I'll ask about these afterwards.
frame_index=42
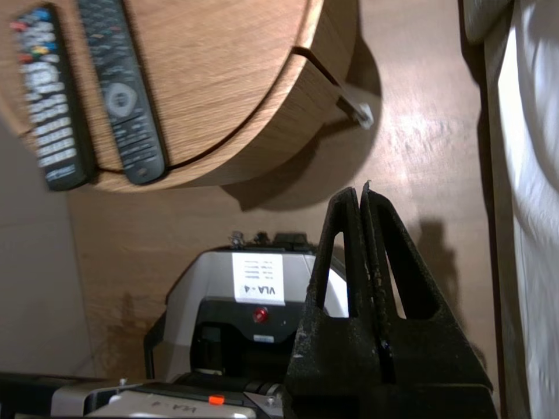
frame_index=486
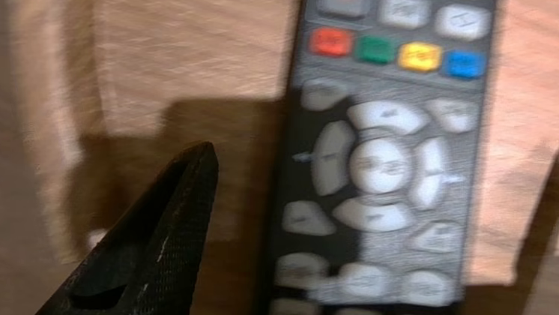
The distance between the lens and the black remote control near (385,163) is 11.1 centimetres.
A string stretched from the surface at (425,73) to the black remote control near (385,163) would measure 2.4 centimetres.
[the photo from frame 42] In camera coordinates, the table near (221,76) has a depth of 34.9 centimetres.
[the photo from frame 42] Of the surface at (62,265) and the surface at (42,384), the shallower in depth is the surface at (42,384).
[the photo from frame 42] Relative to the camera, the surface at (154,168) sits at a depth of 36.4 centimetres.
